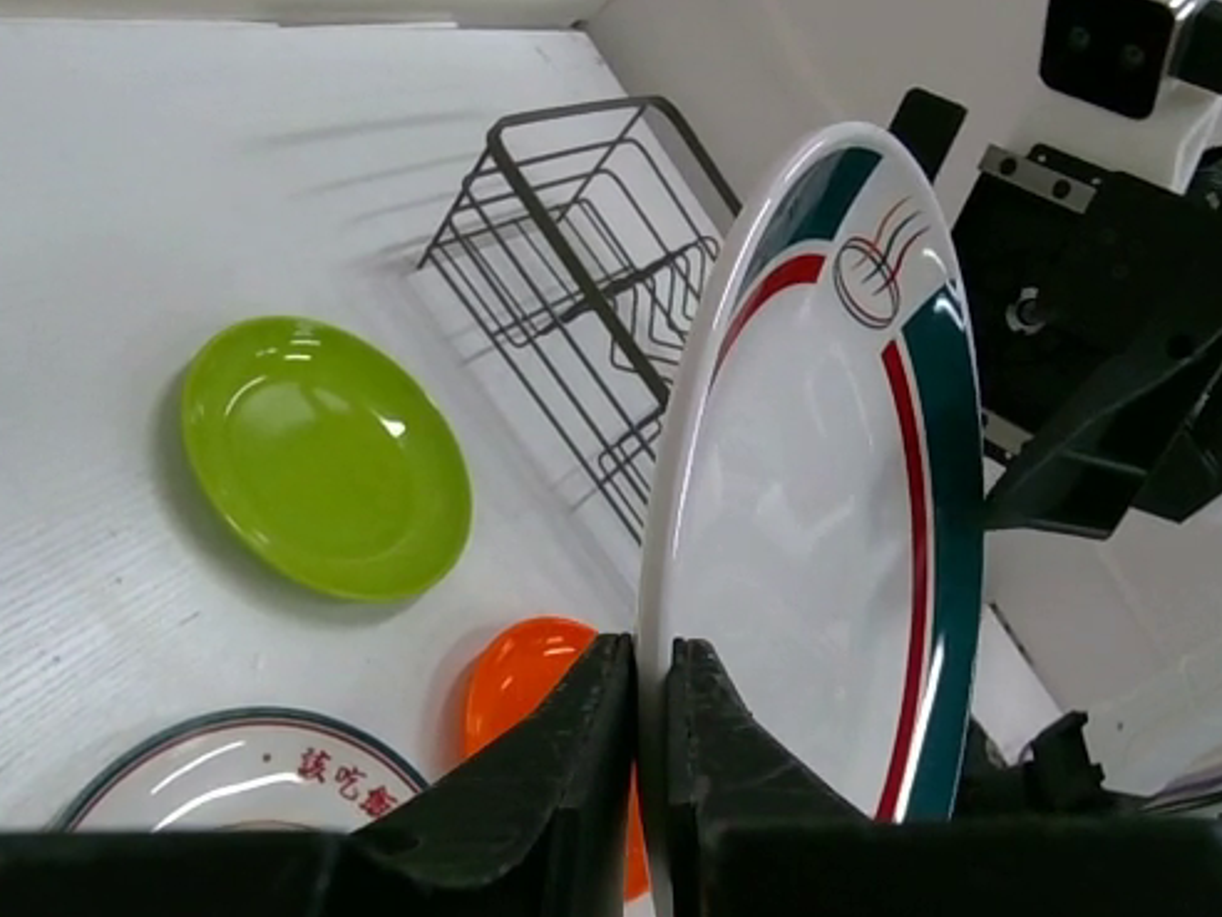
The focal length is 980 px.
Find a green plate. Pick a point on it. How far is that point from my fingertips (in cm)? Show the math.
Where the fingertips would meet: pixel (646, 654), depth ≈ 14.9 cm
Green plate: pixel (321, 453), depth ≈ 46.6 cm
Ahead = object depth − fingertip depth = 46.6 − 14.9 = 31.7 cm
Right of the fingertips ≈ -16.9 cm
Down from the fingertips ≈ -6.2 cm
Distance = √(ahead² + right² + down²) = √(31.7² + (-16.9)² + (-6.2)²) = 36.5 cm
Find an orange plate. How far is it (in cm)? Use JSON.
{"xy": [532, 652], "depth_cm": 51.1}
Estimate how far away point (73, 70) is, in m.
0.455
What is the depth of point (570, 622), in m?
0.537
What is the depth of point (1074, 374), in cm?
31.8
